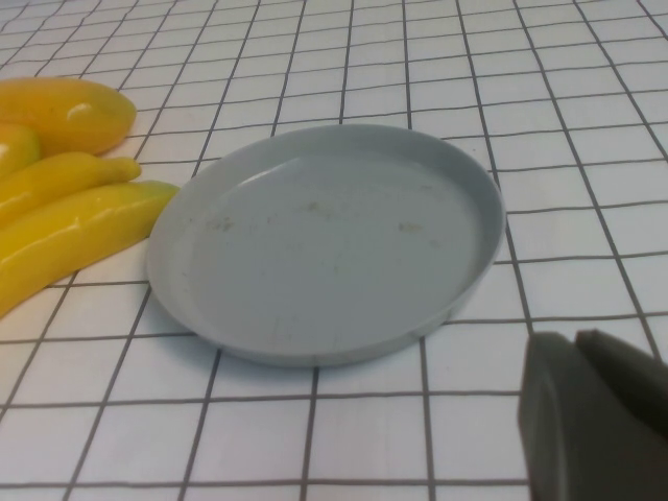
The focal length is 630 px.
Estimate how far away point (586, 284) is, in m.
0.301
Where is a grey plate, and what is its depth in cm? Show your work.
Position in the image: (324, 245)
Opposite edges: (148, 273), (504, 218)
Span in pixels = √((504 - 148)² + (273 - 218)²) = 360 px
Physical span ≈ 18.3 cm
Distance = focal length · physical span / span in pixels = 630 · 18.3 / 360 = 32.0 cm
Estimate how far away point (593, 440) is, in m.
0.080
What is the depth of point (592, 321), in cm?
28.4
